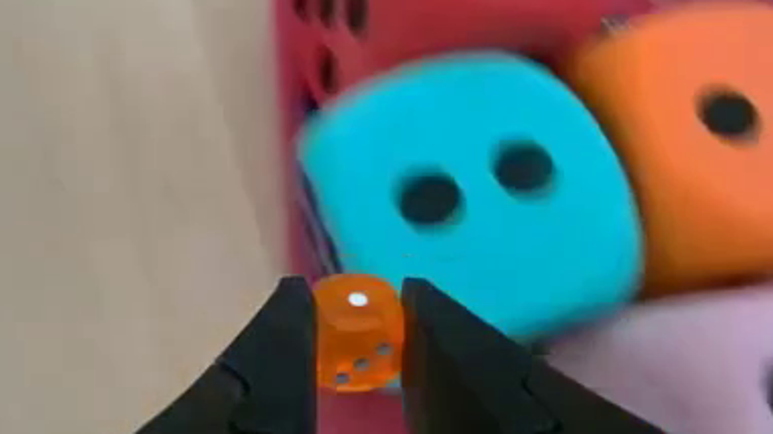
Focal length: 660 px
If a crop box centered on the orange die at (735, 98) were slid until it was centered on the small blue cube at (459, 163), would it slide left or right? Left.
Someone meant to say 'the right one' of the small blue cube at (459, 163) and the orange die at (735, 98), as the camera sees them, but said 'the left one' by mistake. Which did they intend, the orange die at (735, 98) or the small blue cube at (459, 163)? The orange die.
